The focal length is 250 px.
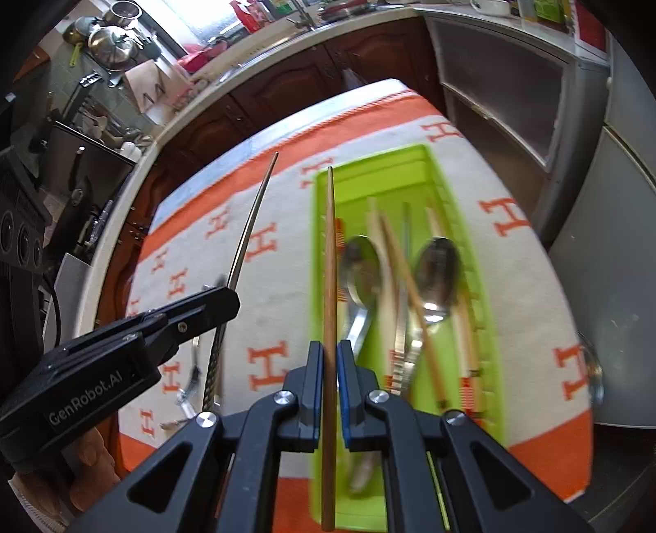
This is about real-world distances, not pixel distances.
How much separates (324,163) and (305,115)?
0.656 feet

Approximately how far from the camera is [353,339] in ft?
0.609

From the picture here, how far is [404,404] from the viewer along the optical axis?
2.95 inches

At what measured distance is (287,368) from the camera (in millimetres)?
215

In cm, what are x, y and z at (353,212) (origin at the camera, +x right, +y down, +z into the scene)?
(2.5, -7.2, 25.0)

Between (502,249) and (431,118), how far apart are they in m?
0.218

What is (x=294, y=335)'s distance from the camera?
22.6 centimetres

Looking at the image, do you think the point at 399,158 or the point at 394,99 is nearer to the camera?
the point at 399,158

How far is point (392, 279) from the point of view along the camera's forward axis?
0.646ft

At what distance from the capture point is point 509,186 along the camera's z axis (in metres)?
0.620

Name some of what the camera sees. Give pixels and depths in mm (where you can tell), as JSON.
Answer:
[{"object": "green tray", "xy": [320, 193]}, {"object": "wooden chopstick", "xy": [329, 267], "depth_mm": 144}]

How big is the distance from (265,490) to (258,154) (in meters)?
0.477

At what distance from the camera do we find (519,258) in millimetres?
165

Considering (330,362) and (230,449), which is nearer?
(230,449)

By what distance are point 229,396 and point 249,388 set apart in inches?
1.16

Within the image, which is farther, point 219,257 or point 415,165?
point 219,257

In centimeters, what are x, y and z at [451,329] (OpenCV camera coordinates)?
(9.1, 3.5, 16.9)

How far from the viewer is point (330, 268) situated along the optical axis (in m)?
0.143
